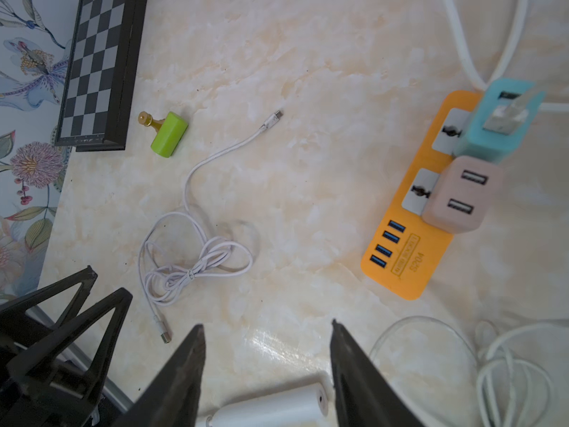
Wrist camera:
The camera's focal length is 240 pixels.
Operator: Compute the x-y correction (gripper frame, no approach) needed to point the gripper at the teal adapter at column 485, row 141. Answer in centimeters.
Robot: 13.4 centimeters to the right, 5.5 centimeters up.
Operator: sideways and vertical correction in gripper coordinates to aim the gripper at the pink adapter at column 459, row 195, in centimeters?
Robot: 11.9 centimeters to the right, 2.6 centimeters up.
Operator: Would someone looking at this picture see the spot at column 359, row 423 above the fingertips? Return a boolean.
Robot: False.
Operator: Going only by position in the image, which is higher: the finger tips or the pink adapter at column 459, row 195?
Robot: The pink adapter at column 459, row 195.
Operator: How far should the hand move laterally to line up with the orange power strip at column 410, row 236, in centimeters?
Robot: 11.5 centimeters to the right.
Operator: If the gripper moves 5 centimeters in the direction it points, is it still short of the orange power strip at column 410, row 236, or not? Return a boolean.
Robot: True
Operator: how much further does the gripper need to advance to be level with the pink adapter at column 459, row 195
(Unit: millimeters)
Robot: 74 millimeters.
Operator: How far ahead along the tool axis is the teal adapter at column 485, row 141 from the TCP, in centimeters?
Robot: 8.6 centimeters.
